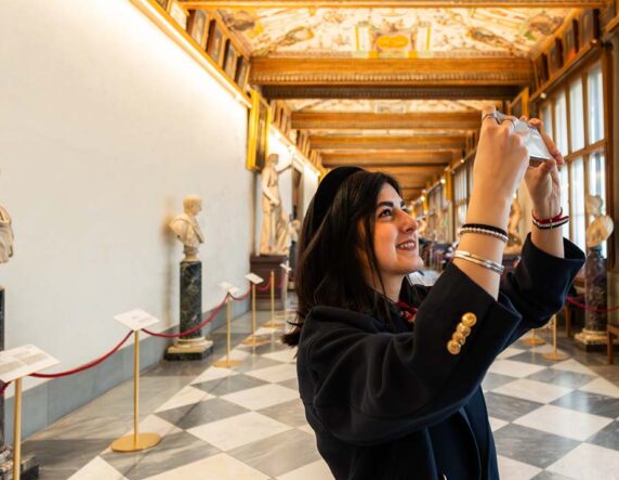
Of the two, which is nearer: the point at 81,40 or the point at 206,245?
the point at 81,40

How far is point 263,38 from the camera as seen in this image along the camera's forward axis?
10349mm

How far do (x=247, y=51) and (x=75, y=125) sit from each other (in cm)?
656

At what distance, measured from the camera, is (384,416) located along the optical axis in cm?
80

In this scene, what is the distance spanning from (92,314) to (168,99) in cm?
331

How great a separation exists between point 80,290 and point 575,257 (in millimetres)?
4862

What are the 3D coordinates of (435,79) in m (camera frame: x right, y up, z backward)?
(2.87, 3.64, -11.41)

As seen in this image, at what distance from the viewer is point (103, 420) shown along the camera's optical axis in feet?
15.7

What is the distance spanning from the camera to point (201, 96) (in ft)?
28.0

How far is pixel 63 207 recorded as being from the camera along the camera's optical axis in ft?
15.8

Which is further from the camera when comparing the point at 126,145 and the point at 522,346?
the point at 522,346

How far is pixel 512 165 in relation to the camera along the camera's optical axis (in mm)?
792

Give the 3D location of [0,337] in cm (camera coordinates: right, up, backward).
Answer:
(-205, -64, -348)

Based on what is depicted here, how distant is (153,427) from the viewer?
4.60 meters

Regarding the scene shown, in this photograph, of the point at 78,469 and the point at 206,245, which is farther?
the point at 206,245

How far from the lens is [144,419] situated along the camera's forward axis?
480 cm

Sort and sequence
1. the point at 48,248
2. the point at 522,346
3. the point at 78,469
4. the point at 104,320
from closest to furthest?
1. the point at 78,469
2. the point at 48,248
3. the point at 104,320
4. the point at 522,346

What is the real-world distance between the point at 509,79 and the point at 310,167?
39.5 ft

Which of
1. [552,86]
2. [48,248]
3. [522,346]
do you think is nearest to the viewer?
[48,248]

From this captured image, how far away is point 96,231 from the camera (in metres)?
5.40

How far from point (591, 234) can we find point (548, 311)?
7.01 m

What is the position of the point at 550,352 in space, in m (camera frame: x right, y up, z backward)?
(3.46, -1.61, -7.35)

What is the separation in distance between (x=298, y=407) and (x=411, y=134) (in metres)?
16.8
